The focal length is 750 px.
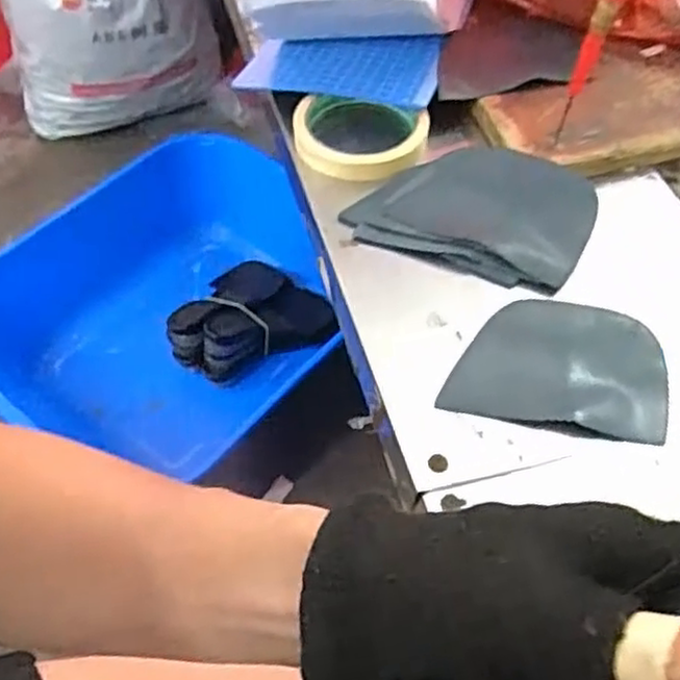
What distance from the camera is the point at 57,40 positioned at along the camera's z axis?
55.95 inches

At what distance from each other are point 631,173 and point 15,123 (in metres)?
1.543

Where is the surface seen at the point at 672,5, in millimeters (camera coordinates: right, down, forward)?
(243, -244, 539)

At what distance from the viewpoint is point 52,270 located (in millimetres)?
1374

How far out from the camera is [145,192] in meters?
1.378

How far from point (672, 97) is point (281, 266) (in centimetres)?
96.1

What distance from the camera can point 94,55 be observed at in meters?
1.441

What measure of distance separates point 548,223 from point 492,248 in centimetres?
4.4

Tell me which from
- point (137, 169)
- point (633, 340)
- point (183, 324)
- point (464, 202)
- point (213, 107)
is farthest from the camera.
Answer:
point (213, 107)

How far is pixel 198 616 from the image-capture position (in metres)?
0.246

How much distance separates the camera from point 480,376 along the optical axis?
0.409m

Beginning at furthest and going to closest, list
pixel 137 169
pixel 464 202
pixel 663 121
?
pixel 137 169
pixel 663 121
pixel 464 202

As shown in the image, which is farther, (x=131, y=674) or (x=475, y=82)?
(x=475, y=82)

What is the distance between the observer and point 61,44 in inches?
56.31

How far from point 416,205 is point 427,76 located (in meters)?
0.119

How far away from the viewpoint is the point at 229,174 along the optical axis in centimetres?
135.4

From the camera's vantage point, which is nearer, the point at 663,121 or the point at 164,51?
the point at 663,121

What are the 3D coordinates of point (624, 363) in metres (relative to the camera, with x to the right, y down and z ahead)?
(0.155, 0.013, 0.408)

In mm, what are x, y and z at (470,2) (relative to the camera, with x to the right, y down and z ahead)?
(107, -278, 608)

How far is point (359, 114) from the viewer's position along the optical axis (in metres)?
0.563

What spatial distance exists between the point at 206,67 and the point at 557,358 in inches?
52.87

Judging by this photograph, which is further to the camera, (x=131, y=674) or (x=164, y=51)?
(x=164, y=51)

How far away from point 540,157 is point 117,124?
4.434 ft
